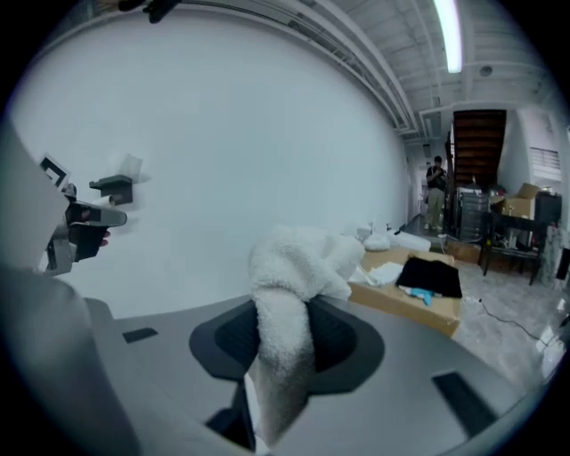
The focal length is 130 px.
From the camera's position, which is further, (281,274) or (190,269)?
(190,269)

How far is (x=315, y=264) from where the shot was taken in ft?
0.30

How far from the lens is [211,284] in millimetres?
584

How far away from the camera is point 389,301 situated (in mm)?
324

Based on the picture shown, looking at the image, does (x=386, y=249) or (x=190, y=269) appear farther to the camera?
(x=386, y=249)

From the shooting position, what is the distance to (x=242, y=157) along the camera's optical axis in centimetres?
60.0

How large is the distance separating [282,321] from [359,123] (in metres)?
1.82

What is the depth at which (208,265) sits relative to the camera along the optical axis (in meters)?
0.57

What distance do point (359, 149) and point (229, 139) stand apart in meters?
1.25

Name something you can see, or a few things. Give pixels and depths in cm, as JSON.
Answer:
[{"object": "cloth", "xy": [299, 268], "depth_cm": 9.2}]

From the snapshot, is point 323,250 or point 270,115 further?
point 270,115

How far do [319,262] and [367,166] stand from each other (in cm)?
163.2

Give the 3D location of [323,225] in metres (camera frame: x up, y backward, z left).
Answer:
(0.022, -0.966, -0.264)

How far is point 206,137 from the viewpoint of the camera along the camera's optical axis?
49.1cm

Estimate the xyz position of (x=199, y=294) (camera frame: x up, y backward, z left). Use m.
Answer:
(-0.320, -0.551, 0.433)

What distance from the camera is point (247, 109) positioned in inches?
22.17

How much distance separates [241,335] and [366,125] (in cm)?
203.9

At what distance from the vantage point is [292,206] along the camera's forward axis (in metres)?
0.79
